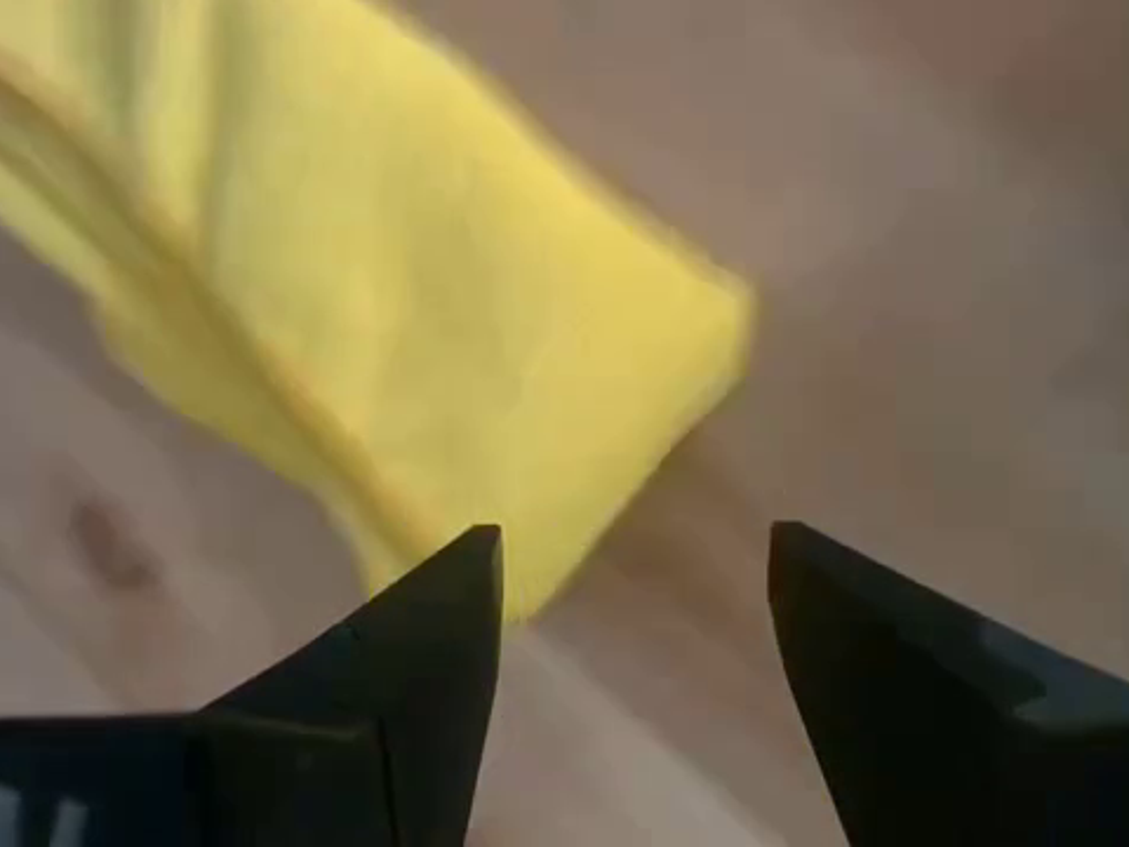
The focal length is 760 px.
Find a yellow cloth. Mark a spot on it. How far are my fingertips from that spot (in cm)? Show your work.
Where the fingertips would meet: at (641, 558), depth ≈ 10.9 cm
Yellow cloth: at (382, 290), depth ≈ 17.5 cm
Forward = object depth − fingertip depth = 17.5 − 10.9 = 6.6 cm
Right of the fingertips ≈ -5.3 cm
Down from the fingertips ≈ -5.0 cm
Total distance = √(forward² + right² + down²) = √(6.6² + (-5.3)² + (-5.0)²) = 9.8 cm
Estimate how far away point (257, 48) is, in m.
0.183
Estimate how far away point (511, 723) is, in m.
0.169
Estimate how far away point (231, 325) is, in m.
0.186
